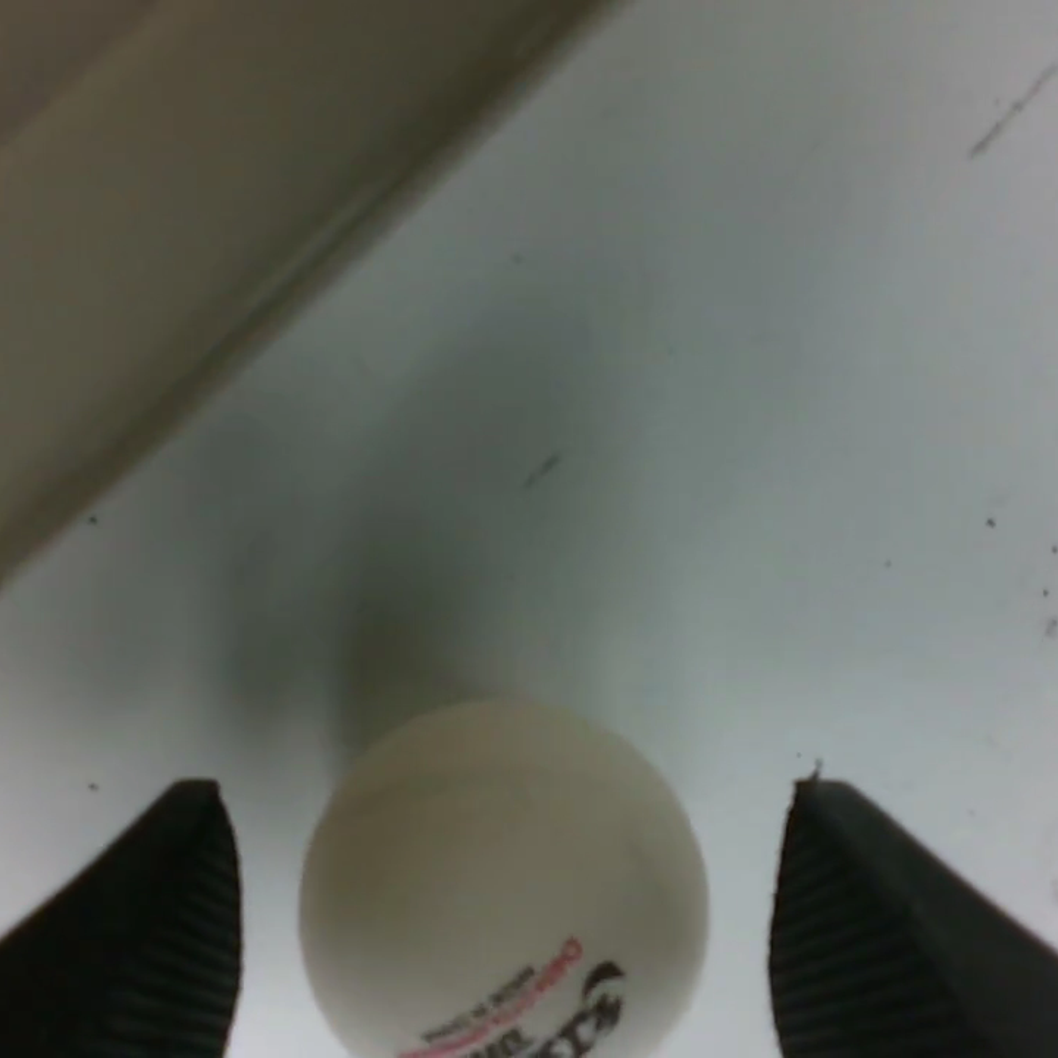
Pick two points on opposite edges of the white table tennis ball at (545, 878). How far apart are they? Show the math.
Actual size ≈ 3.8 cm
Edges: (301, 878), (706, 878)
Apparent size = 706 - 301 = 405 px
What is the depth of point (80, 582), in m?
0.146
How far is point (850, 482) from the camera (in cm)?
15.6
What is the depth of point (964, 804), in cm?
15.7
